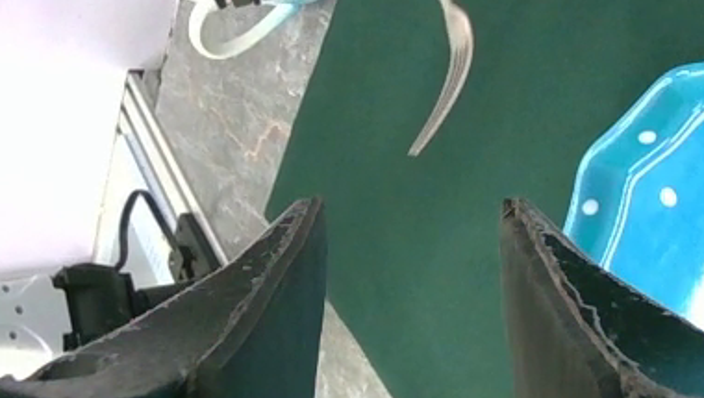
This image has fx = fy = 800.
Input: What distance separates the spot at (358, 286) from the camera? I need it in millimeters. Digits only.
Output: 511
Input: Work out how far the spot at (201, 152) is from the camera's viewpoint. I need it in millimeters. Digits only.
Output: 727
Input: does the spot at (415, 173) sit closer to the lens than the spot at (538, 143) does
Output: no
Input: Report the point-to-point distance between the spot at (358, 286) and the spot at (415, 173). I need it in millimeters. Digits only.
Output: 95
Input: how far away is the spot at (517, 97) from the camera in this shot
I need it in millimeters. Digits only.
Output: 382
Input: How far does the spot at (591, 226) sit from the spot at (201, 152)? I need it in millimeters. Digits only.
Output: 465
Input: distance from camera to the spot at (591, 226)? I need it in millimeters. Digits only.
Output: 328
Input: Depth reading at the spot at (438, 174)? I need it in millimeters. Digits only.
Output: 438
